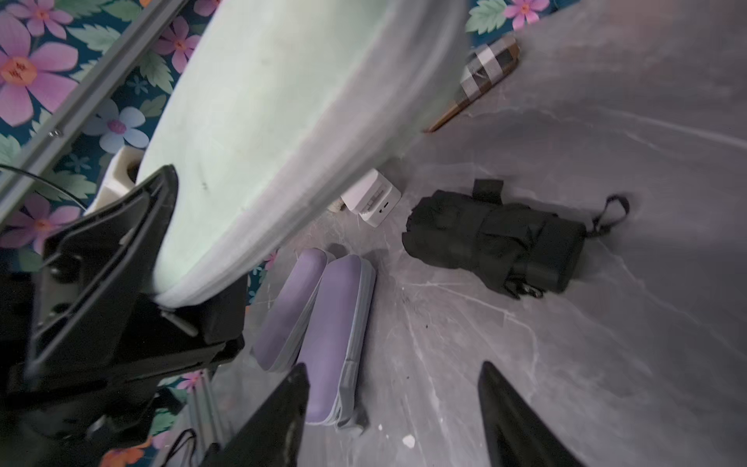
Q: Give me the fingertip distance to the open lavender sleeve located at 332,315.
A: roughly 228 millimetres
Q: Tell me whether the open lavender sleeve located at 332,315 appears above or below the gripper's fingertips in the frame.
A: The open lavender sleeve located at 332,315 appears above the gripper's fingertips in the frame.
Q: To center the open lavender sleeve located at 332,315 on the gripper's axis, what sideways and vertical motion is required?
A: To center the open lavender sleeve located at 332,315 on the tool axis, the gripper moves 64 millimetres left and 138 millimetres down.
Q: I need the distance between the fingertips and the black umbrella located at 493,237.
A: The fingertips are 159 millimetres from the black umbrella located at 493,237.
